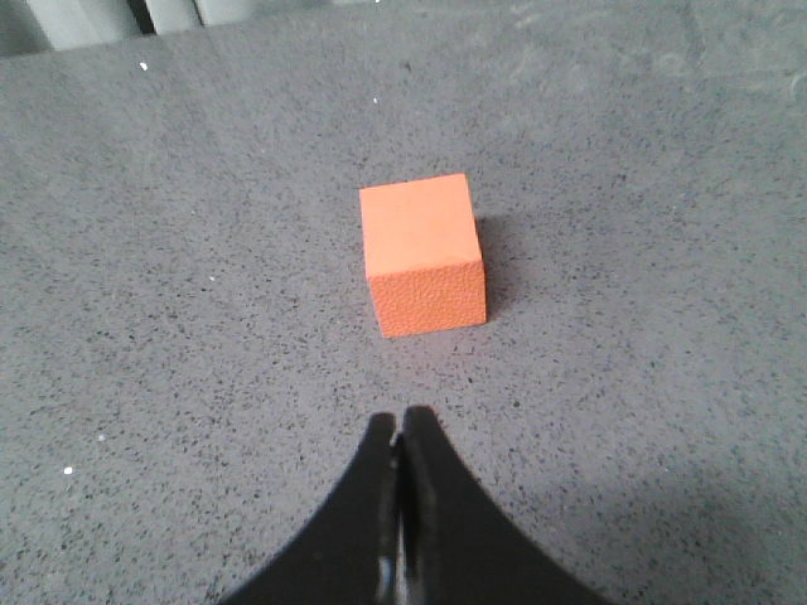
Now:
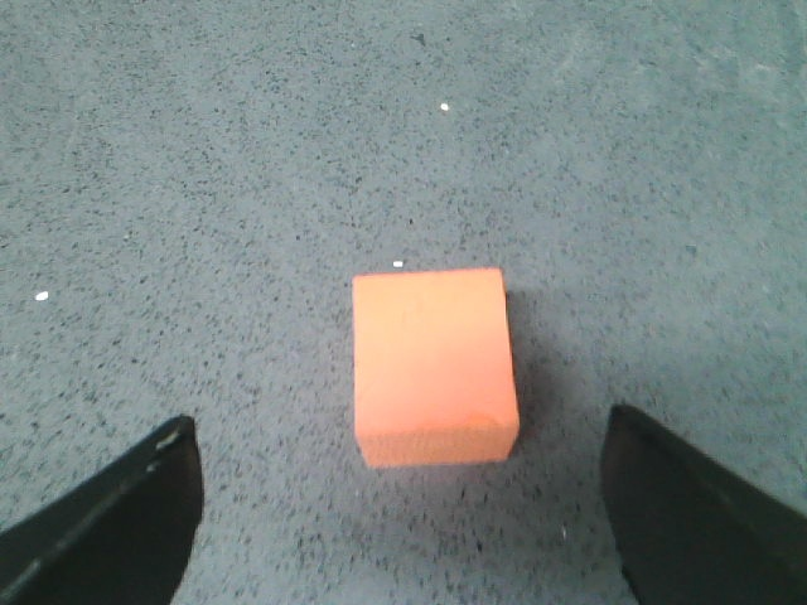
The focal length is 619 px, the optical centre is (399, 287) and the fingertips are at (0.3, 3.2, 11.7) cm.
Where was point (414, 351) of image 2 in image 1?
[405, 226]
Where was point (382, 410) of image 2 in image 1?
[385, 261]
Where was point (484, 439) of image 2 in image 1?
[461, 283]
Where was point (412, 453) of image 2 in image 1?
[413, 311]
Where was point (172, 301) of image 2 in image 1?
[229, 250]
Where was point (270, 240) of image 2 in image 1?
[300, 204]
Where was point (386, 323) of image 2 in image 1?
[384, 212]
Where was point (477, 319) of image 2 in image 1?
[448, 202]
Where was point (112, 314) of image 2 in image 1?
[185, 262]
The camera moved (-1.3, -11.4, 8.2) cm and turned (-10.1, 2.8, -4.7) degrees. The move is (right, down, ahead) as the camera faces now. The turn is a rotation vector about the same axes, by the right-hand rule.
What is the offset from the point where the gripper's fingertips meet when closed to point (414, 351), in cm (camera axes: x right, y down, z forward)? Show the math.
Same point in image 1: (405, 226)
Lens distortion: small
With the camera's turn undone = (405, 226) rotated by (10.1, -2.8, 4.7) degrees = (384, 112)
Parallax in y = 112 - 351 = -239 px
Pixels from centre = 112 - 287 = -175 px
Depth = (focal length · move down - pixels from centre · move ahead) / parallax = (619 · (-11.4) - (-175) · 8.2) / (-239) = (-7056.6 - (-1435)) / (-239) = -5621.6 / (-239) = 23.5 cm
Right of the camera = (x - centre x) · depth / focal length = (414 - 399) · 23.5 / 619 = 0.6 cm
Down from the camera = (y - centre y) · depth / focal length = (351 - 287) · 23.5 / 619 = 2.4 cm
From the fingertips = (right, down, depth) - fingertips = (0.6, 2.4, 23.5) - (0.3, 3.2, 11.7) = (0.3, -0.8, 11.8) cm
Between the fingers? no
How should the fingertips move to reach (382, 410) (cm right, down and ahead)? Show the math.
Same point in image 1: (385, 261)
Lens distortion: small
With the camera's turn undone = (385, 261) rotated by (10.1, -2.8, 4.7) degrees = (361, 147)
Parallax in y = 147 - 410 = -263 px
Pixels from centre = 147 - 287 = -140 px
Depth = (focal length · move down - pixels from centre · move ahead) / parallax = (619 · (-11.4) - (-140) · 8.2) / (-263) = (-7056.6 - (-1148)) / (-263) = -5908.6 / (-263) = 22.5 cm
Right of the camera = (x - centre x) · depth / focal length = (382 - 399) · 22.5 / 619 = -0.6 cm
Down from the camera = (y - centre y) · depth / focal length = (410 - 287) · 22.5 / 619 = 4.5 cm
From the fingertips = (right, down, depth) - fingertips = (-0.6, 4.5, 22.5) - (0.3, 3.2, 11.7) = (-0.9, 1.3, 10.8) cm
Between the fingers? no
